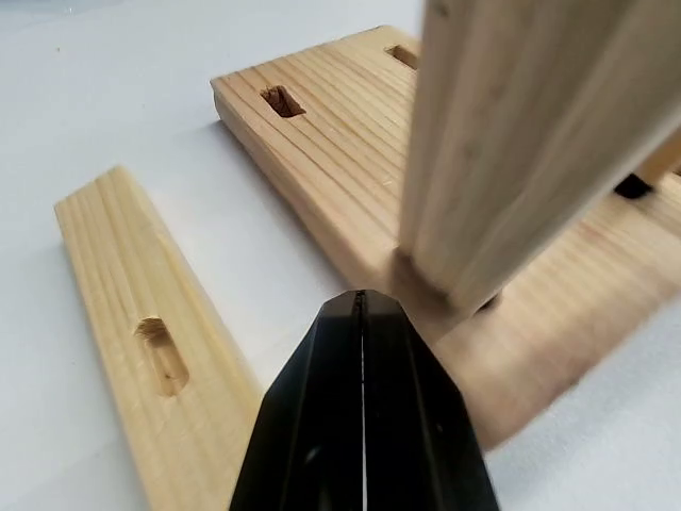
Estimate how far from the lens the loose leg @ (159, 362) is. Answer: The camera sees the loose leg @ (159, 362) at a depth of 10.8 cm.
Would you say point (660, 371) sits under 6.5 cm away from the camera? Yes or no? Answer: no
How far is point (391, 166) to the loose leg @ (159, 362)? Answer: Measured point to point, point (391, 166) and the loose leg @ (159, 362) are 12.3 cm apart.
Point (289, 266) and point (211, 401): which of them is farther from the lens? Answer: Between point (289, 266) and point (211, 401), the more distant from the lens is point (289, 266).
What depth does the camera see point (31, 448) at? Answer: The camera sees point (31, 448) at a depth of 10.8 cm.
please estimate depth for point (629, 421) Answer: From the viewpoint of this photo, point (629, 421) is 10.9 cm away.
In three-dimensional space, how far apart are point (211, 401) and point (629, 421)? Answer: Point (629, 421) lies at a distance from point (211, 401) of about 13.8 cm.
